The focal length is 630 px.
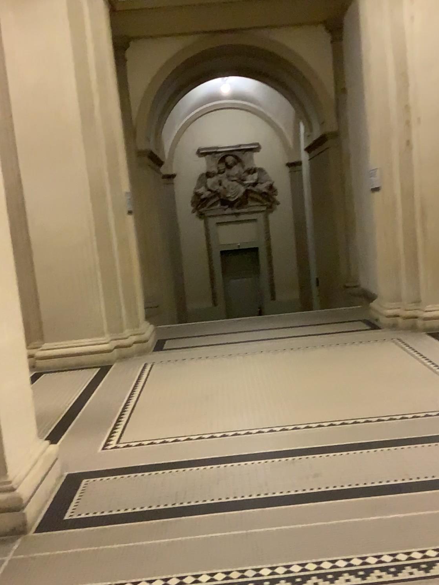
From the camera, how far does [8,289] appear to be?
3256 millimetres

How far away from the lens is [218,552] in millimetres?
2748

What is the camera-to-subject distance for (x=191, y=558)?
8.94ft

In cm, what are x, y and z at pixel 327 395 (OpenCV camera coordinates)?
(83, 79, 478)

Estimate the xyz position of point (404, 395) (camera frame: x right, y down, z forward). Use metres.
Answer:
(1.35, 0.75, 4.53)

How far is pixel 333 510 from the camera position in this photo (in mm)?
2988

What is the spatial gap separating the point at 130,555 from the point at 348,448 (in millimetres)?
1508

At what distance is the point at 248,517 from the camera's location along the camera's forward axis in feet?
9.94

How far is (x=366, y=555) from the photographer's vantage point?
2586 millimetres

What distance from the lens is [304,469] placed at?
11.5 ft

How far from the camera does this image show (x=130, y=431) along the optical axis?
4.44 m

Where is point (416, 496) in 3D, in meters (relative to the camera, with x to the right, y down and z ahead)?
(0.96, 0.99, 3.03)

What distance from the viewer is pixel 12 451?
3.29 m
